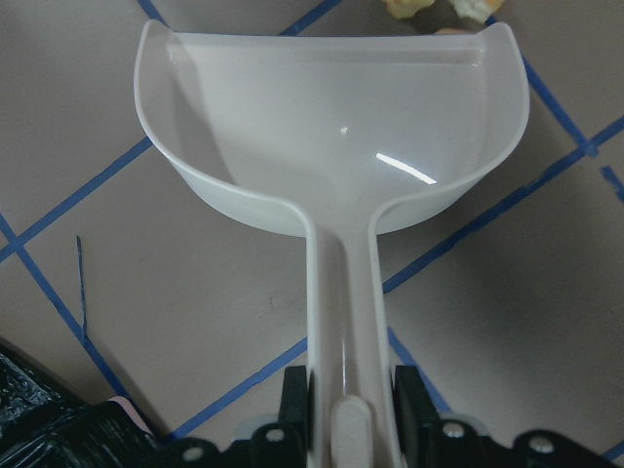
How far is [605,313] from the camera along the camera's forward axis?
0.397 m

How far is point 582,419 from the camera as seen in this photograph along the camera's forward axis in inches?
15.75

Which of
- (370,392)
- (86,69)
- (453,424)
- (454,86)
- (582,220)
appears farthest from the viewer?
(86,69)

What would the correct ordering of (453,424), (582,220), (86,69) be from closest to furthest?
(453,424), (582,220), (86,69)

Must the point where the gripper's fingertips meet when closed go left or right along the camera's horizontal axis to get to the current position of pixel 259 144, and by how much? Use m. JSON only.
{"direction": "left", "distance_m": 0.041}

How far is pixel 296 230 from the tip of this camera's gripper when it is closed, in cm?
7.3

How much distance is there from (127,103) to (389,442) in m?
0.390

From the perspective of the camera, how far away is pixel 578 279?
39.8 centimetres

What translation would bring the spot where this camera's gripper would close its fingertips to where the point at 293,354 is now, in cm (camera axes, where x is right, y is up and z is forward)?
(-3.2, -5.2, 25.7)

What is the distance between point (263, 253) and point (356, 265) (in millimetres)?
251

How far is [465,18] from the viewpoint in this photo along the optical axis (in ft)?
1.308

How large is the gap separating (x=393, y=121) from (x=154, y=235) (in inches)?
10.70

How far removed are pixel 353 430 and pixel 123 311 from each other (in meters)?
0.344

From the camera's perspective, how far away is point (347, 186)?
0.241 meters

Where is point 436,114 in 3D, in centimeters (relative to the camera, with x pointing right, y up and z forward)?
(6.5, 6.4, 24.0)

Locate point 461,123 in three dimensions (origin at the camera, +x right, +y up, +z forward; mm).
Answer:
(77, 59, 238)

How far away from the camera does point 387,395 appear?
14.7 centimetres

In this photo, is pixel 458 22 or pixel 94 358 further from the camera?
pixel 94 358

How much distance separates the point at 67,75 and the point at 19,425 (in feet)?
1.076

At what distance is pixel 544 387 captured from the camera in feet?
1.318

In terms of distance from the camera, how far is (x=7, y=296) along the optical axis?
0.435 metres

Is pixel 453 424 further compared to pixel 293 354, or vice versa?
pixel 293 354

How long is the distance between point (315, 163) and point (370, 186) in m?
0.032

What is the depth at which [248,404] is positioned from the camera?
1.382 feet

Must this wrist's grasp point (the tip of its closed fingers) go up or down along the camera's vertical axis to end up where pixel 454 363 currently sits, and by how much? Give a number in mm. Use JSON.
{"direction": "down", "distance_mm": 57}

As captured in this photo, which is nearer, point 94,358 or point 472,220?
point 472,220

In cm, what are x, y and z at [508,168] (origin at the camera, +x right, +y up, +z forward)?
(17.1, 6.0, 40.0)
